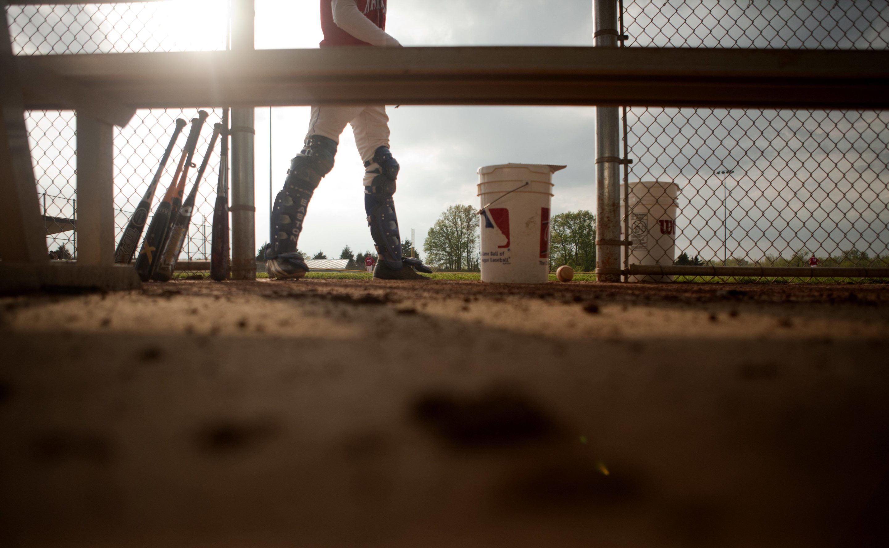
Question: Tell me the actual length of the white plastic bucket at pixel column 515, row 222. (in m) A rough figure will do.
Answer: Around 0.4 m, longest side.

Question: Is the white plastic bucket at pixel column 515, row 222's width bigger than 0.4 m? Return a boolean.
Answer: False

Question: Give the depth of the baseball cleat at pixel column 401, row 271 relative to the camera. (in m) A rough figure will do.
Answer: Estimated at 2.1 m.

